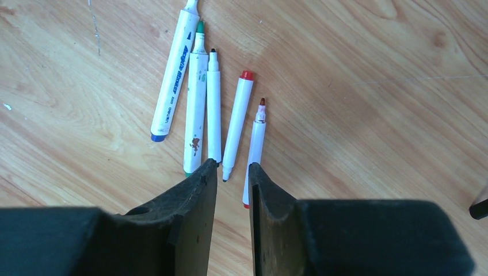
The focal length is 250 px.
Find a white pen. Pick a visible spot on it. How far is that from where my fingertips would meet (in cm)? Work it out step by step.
Where the fingertips would meet: at (231, 166), depth ~ 14.9 cm
White pen: at (189, 18), depth ~ 15.3 cm
Forward = object depth - fingertip depth = 15.3 - 14.9 = 0.4 cm
Right of the fingertips ~ -2.7 cm
Down from the fingertips ~ -9.2 cm
Total distance = sqrt(forward**2 + right**2 + down**2) = sqrt(0.4**2 + (-2.7)**2 + (-9.2)**2) = 9.6 cm
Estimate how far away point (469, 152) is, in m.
0.172
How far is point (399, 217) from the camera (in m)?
0.033
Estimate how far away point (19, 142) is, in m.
0.207
